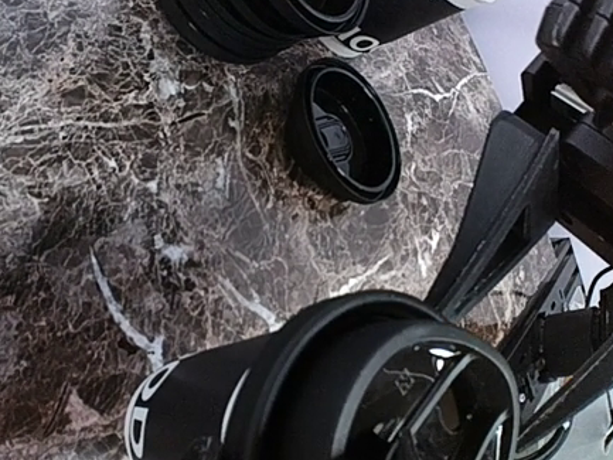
Depth of the single loose lid at (344,132) from the viewer (mm)?
Answer: ~295 mm
Is point (40,149) further back in the scene than point (569,408)? Return a boolean.
Answer: true
How far back from the lens is point (407,30) (mm)?
Answer: ~290 mm
How far back from the lens is point (163,65) (mm)?
Answer: ~221 mm
Camera distance of point (330,322) (mm)?
Answer: ~101 mm
Would point (346,164) be more than 580 mm from the camera in this shot? Return a boolean.
Answer: false
